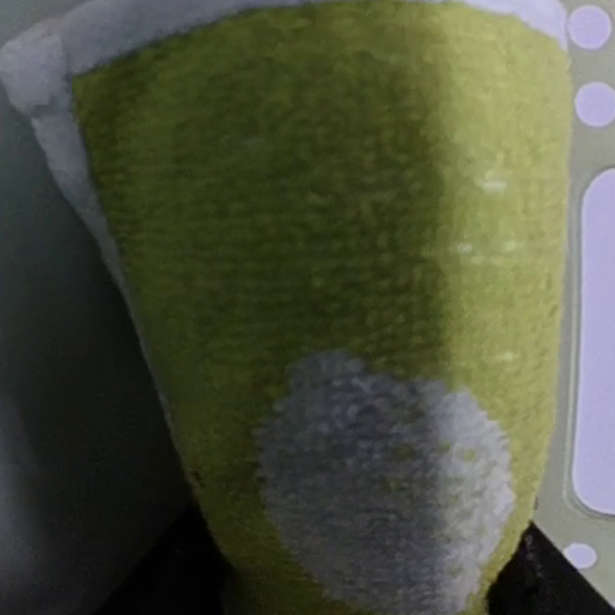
Prompt: Relative to my fingertips, how far to the side is the lime-green towel located at (308, 143)? Answer in cm.
Response: left by 0.5

